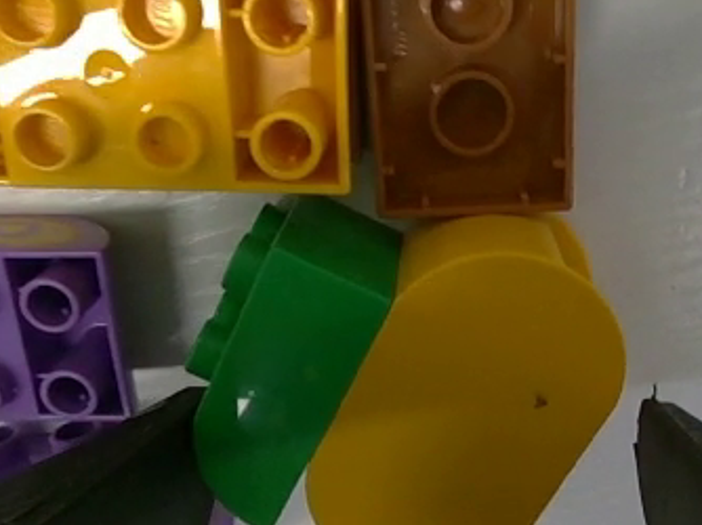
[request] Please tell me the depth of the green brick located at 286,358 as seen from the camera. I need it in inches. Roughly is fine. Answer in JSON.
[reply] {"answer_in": 5}
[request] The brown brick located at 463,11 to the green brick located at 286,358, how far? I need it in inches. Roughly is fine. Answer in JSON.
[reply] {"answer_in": 2}
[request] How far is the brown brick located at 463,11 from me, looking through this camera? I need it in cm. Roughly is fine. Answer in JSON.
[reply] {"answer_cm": 12}
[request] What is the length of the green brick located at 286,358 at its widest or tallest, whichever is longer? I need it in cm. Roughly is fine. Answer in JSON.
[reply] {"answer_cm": 5}
